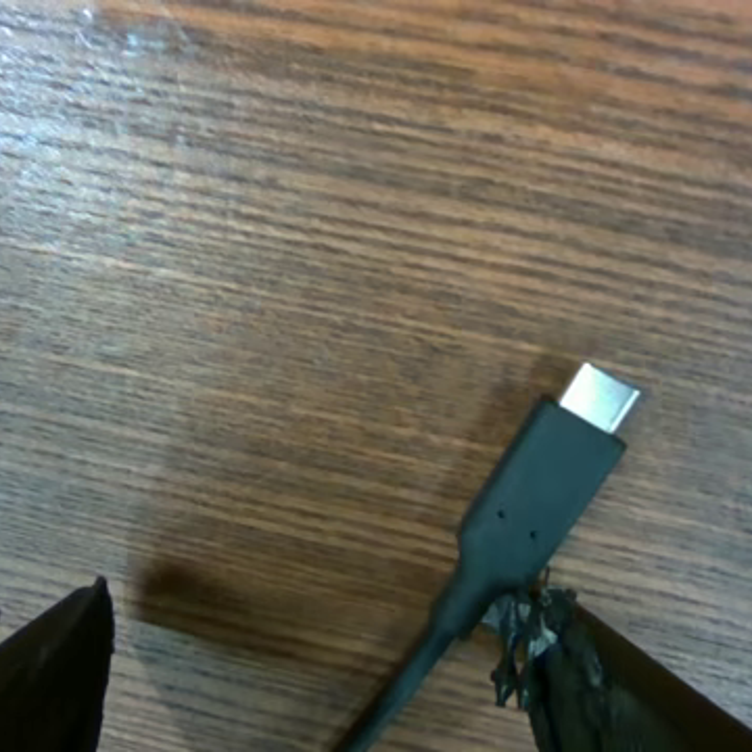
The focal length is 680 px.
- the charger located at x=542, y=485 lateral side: Right.
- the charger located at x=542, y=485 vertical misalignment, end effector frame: 2.0 centimetres up.
